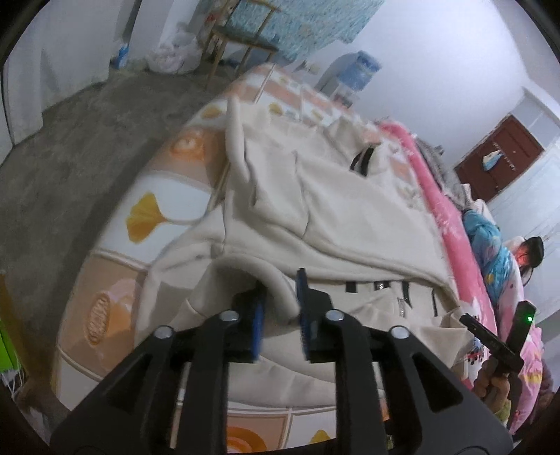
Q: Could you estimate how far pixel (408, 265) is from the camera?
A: The depth of pixel (408, 265) is 27.1 centimetres.
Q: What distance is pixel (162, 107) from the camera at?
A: The camera is separated from pixel (162, 107) by 89.9 centimetres.
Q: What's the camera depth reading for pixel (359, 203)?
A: In camera coordinates, pixel (359, 203) has a depth of 30.8 centimetres.
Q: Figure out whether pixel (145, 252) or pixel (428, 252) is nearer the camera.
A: In this photo, of pixel (428, 252) and pixel (145, 252), the one closer to the camera is pixel (145, 252).
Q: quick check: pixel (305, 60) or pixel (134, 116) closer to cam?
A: Weighing pixel (305, 60) against pixel (134, 116) for camera distance, the nearer is pixel (134, 116).
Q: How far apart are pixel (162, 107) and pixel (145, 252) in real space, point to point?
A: The Euclidean distance from pixel (162, 107) to pixel (145, 252) measures 111.9 centimetres.
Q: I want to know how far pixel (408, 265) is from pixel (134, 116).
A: The actual distance between pixel (408, 265) and pixel (134, 116) is close to 119.8 centimetres.
